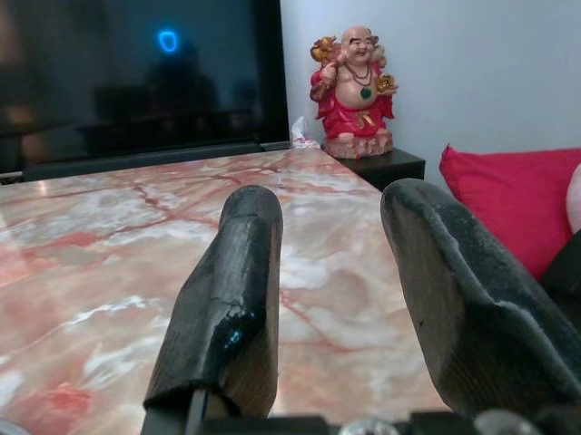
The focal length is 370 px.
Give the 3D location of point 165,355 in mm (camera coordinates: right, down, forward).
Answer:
(-23, 26, 69)

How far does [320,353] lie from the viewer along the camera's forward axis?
0.25 m

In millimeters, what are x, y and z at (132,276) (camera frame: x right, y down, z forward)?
(-157, 60, 365)

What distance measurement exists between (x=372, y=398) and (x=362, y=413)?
1.2 cm

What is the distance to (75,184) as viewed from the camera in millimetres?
724

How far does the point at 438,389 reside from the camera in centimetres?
7.6

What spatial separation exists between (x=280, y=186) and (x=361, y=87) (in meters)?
0.85

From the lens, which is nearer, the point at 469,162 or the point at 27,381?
the point at 27,381

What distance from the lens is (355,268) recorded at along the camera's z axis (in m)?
0.35

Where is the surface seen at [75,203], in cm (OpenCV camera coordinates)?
(-35.5, -2.2, 60.2)

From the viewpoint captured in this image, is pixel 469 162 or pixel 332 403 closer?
pixel 332 403

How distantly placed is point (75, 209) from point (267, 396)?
594 millimetres

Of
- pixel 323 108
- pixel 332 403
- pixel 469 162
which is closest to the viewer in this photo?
pixel 332 403

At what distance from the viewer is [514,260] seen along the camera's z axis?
2.55 inches

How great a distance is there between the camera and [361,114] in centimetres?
133.8

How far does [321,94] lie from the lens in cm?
126.8

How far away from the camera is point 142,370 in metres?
0.25

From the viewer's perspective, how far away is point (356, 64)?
1290 millimetres

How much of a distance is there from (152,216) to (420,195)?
1.596ft

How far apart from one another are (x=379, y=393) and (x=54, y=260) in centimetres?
37.9

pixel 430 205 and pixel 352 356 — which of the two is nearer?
pixel 430 205

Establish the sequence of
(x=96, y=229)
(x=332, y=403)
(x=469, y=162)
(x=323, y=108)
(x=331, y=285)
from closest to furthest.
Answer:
(x=332, y=403) < (x=331, y=285) < (x=96, y=229) < (x=469, y=162) < (x=323, y=108)

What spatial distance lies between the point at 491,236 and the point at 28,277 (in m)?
0.45
